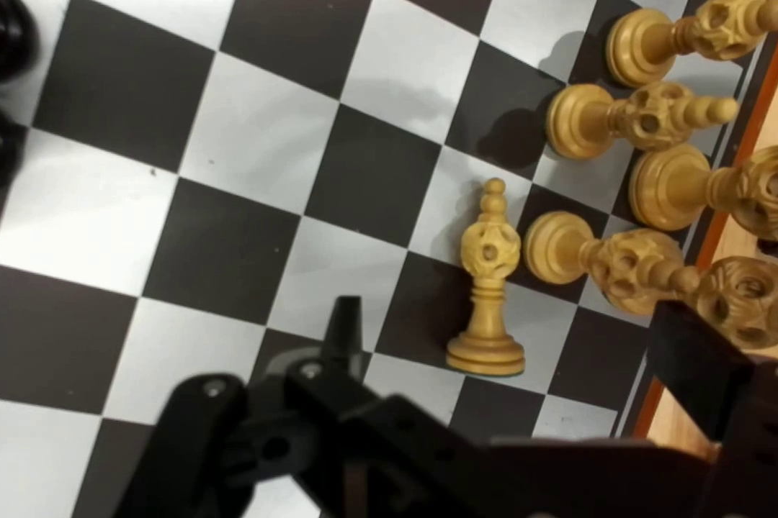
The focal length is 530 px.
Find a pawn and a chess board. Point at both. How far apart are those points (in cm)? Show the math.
Pawn: at (655, 117), depth ~ 15.8 cm
Chess board: at (271, 137), depth ~ 16.9 cm
Offset in the image plane ~ 11.8 cm
Depth offset = 16.9 - 15.8 = 1.1 cm
Straight-line distance = sqrt(offset in the image plane**2 + depth offset**2) = sqrt(11.8**2 + 1.1**2) = 11.9 cm
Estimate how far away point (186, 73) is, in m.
0.16
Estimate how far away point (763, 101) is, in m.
0.24
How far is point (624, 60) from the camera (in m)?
0.20
